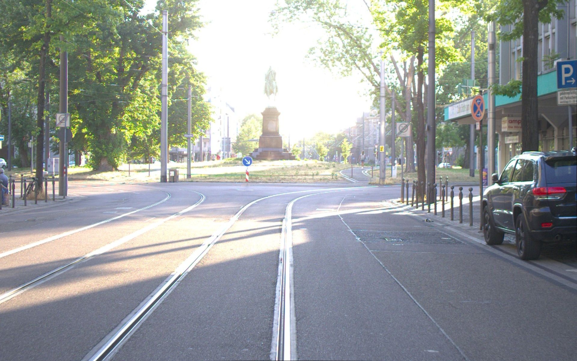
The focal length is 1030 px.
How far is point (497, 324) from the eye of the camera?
1009 centimetres

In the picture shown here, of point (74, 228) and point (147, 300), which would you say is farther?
point (74, 228)

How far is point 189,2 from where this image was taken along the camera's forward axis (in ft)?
247

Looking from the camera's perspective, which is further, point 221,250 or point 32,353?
point 221,250

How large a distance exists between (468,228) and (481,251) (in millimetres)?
6084

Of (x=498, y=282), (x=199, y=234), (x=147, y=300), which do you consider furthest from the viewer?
(x=199, y=234)

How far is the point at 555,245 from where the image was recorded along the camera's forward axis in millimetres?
16973

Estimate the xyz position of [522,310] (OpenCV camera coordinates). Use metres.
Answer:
(2.55, 1.43, 11.11)

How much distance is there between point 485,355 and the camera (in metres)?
8.36

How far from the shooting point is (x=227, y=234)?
22.0 meters

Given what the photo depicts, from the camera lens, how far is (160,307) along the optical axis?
11186 mm

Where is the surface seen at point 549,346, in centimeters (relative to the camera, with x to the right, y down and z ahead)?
(226, 145, 886)

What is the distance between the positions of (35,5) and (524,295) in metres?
65.0

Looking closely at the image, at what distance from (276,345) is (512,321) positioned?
272 centimetres

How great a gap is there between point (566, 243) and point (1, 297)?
30.1ft

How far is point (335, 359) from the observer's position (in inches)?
323

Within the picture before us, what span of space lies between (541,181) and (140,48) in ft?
214

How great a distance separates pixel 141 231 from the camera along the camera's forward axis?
2217cm

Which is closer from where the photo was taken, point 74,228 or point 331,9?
point 74,228

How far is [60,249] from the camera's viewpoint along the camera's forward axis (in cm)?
1763

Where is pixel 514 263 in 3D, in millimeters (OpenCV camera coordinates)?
(3688, 1387, 16700)

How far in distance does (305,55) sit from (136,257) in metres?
61.5

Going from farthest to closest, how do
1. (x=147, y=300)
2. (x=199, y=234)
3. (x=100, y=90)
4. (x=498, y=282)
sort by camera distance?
(x=100, y=90), (x=199, y=234), (x=498, y=282), (x=147, y=300)
